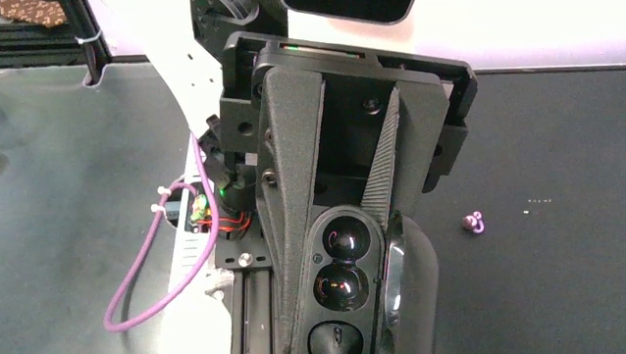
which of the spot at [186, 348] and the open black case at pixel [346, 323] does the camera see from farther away spot at [186, 348]
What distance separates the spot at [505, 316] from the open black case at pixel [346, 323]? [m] 0.397
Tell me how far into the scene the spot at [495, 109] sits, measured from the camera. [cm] 65.9
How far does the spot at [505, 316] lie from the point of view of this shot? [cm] 45.3
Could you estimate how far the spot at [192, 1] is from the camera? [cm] 28.2
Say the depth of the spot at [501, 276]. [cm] 48.2
